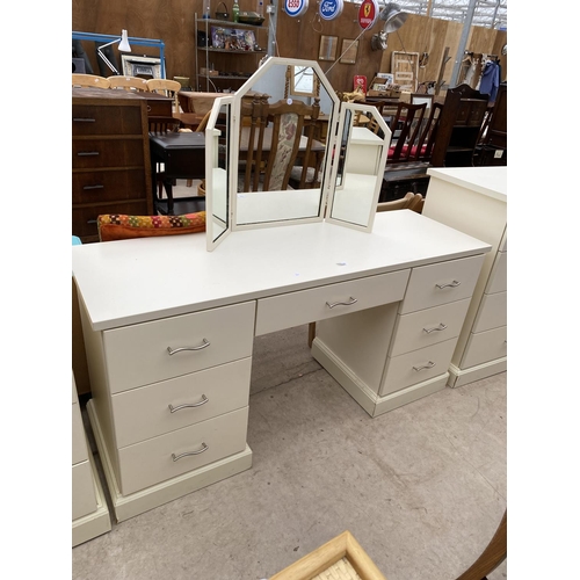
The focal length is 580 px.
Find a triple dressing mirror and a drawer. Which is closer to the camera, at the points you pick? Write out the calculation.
Triple dressing mirror: pixel (291, 154), depth: about 217.3 cm
Drawer: pixel (328, 301), depth: about 183.1 cm
Depths: 183.1 < 217.3
Closer: drawer
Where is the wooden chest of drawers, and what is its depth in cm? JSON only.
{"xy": [108, 158], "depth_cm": 295.3}
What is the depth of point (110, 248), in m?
1.783
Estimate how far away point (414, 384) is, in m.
2.380
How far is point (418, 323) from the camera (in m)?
2.158
